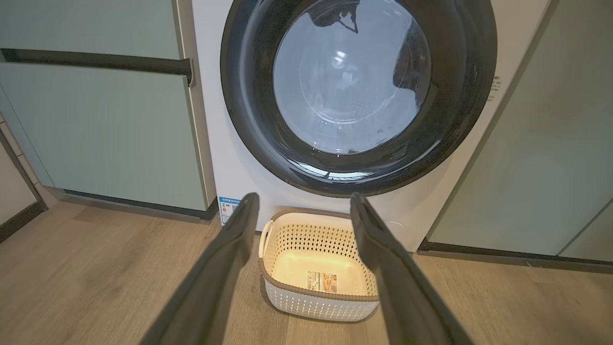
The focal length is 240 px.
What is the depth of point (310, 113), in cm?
50.8
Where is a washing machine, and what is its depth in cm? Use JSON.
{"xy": [354, 85], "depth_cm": 46.1}
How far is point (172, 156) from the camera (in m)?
0.597
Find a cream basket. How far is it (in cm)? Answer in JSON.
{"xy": [307, 240], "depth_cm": 68.3}
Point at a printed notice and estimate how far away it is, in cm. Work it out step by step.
Position in the image: (320, 281)
Endpoints: (307, 280), (336, 283)
Apparent size = √((336 - 307)² + (283 - 280)²) = 29 px
True size ≈ 7.9 cm
Distance = focal length × true size / apparent size = 240 × 7.9 / 29 = 65.4 cm
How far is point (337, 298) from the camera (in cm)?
44.9
